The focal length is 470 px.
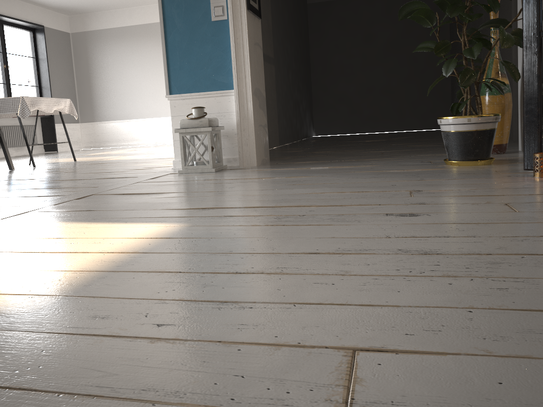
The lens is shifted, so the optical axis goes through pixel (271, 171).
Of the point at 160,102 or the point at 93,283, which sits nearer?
the point at 93,283

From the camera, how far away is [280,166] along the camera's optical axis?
3.46 m

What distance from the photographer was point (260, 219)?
1602 mm

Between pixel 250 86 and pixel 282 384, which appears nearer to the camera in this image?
pixel 282 384

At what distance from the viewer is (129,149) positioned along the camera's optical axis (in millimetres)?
8704

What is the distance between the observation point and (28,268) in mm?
1183

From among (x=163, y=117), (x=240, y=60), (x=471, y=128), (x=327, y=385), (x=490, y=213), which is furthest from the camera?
(x=163, y=117)

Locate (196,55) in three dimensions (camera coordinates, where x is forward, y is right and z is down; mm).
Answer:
(3650, -584, -904)

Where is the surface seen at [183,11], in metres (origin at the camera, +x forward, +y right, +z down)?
(3.63, -0.68, -1.24)

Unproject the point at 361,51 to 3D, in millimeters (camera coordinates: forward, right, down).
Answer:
(9130, 1759, -2333)

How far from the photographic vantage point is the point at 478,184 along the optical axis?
2.06 meters

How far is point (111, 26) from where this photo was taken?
10314mm

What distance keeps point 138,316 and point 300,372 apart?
35 cm

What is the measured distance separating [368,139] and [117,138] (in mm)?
6205

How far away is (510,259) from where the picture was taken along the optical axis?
3.31ft

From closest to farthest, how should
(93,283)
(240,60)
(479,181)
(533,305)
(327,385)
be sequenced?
1. (327,385)
2. (533,305)
3. (93,283)
4. (479,181)
5. (240,60)

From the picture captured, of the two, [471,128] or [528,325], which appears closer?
[528,325]

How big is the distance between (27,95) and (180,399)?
57739 millimetres

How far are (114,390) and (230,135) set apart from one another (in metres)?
3.11

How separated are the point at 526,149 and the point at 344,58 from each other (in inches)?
285

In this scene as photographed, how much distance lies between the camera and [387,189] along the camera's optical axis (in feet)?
6.70

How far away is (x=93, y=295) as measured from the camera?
952mm

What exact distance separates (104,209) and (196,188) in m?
0.61
